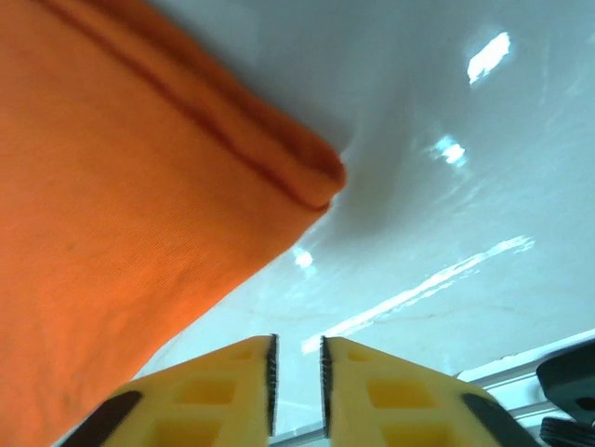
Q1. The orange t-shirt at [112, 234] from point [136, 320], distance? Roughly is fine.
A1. 5cm.

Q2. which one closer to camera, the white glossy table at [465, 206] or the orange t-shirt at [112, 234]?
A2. The white glossy table.

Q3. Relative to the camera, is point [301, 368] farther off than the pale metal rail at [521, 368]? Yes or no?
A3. Yes.

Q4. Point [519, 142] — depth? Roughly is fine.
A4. 8cm.

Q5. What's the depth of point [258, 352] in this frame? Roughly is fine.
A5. 8cm.

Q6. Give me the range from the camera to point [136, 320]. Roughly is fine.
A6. 15cm.

